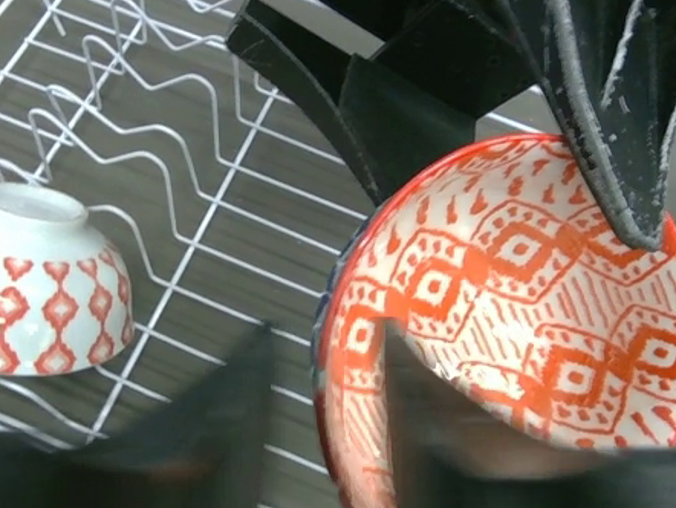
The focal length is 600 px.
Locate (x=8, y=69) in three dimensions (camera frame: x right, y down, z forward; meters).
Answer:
(-0.224, -0.125, 0.396)

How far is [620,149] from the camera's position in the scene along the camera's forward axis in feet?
0.47

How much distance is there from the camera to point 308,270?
36.9cm

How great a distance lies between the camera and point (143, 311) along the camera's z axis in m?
0.35

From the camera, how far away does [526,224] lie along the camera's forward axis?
0.17m

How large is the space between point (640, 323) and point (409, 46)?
118mm

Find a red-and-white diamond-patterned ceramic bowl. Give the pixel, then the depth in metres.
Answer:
(0, 286), 0.242 metres

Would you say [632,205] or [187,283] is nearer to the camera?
[632,205]

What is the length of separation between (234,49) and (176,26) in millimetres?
248

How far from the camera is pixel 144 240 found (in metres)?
0.36

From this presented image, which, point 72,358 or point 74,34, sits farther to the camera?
point 74,34

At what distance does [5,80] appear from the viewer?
393mm

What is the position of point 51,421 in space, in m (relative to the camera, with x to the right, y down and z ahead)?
(-0.159, 0.093, 0.325)

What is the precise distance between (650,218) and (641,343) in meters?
0.05

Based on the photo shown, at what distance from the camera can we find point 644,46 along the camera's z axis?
0.16m

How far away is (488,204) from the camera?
0.17 m

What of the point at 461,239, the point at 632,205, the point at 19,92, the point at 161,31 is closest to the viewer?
the point at 632,205

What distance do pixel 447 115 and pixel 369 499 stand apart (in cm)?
14.6
